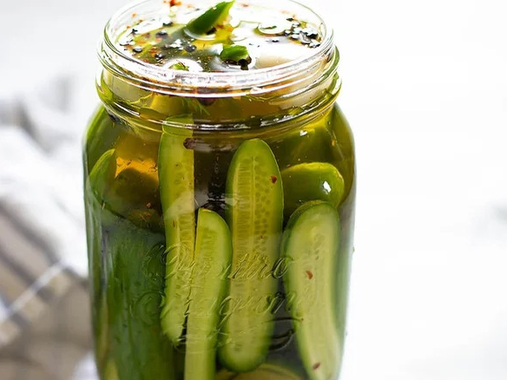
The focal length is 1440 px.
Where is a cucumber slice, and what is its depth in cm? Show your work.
Location: (252, 253)
Opposite edges: (243, 371), (257, 139)
Size in pixels = √((257 − 243)² + (371 − 139)²) = 232 px
Real size ≈ 8.5 cm
Distance = focal length × real size / size in pixels = 1440 × 8.5 / 232 = 52.8 cm
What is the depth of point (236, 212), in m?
0.52
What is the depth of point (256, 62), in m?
0.52
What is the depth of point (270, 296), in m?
0.54
